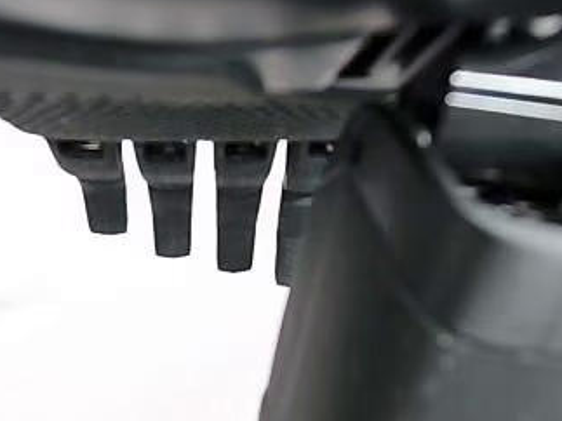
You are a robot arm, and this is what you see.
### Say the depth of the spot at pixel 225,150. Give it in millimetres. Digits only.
116

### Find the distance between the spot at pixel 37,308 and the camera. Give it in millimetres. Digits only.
565

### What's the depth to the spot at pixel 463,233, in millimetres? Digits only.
54

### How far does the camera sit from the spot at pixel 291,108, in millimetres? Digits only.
80

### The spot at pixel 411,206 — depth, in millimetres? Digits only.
59

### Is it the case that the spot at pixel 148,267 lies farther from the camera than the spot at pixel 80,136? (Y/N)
Y

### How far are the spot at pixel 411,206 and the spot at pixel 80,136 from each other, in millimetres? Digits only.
60

